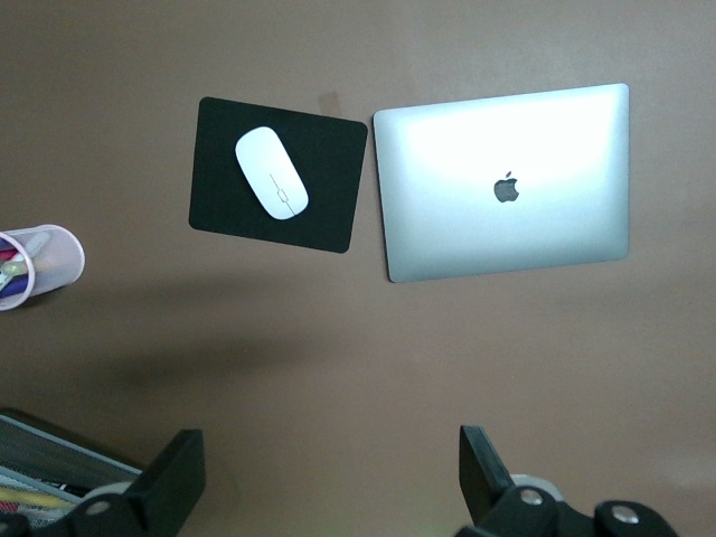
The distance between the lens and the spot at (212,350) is 58.4 centimeters.
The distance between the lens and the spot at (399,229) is 54.3 centimeters.
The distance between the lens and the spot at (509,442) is 60.4 centimeters.
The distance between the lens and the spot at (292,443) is 61.0 centimeters.
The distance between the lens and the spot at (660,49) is 50.3 centimeters.
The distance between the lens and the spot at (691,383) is 58.3 centimeters.
